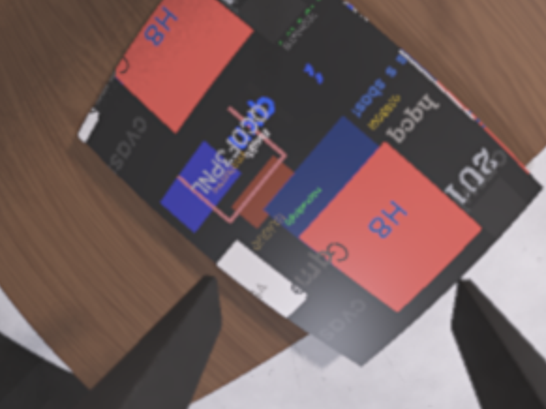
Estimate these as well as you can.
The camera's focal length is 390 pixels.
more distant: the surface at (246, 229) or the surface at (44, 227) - the surface at (44, 227)
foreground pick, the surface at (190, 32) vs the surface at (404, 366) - the surface at (190, 32)
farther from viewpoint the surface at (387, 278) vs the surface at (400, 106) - the surface at (387, 278)
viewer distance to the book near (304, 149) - 0.156 meters
